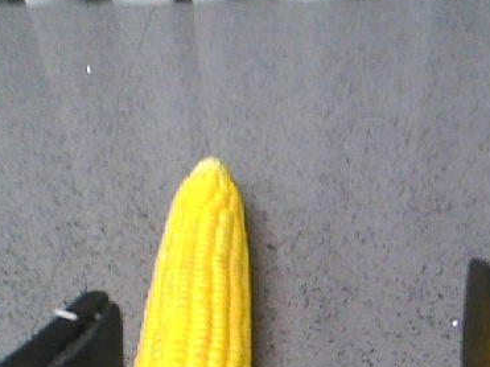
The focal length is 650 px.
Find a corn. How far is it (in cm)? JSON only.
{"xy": [196, 354], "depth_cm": 27.5}
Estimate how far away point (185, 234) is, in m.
0.333
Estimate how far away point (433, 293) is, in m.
0.356
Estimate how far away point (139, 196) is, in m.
0.425
